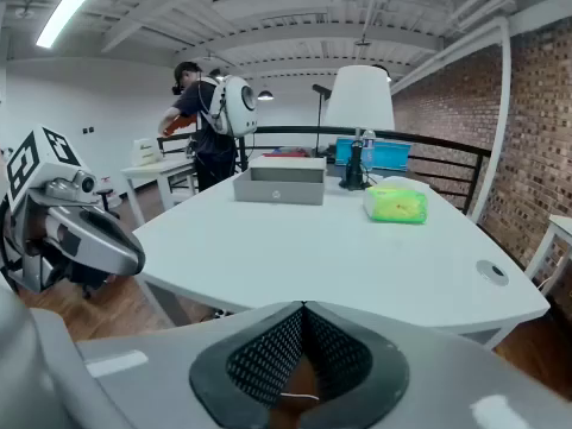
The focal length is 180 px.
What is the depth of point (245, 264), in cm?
25.9
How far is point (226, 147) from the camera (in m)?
1.26
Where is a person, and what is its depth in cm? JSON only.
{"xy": [206, 134], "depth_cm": 117.6}
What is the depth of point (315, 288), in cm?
22.3
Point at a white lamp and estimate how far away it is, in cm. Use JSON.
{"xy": [360, 99], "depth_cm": 42.1}
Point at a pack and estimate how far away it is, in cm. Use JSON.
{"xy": [398, 203], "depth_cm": 35.9}
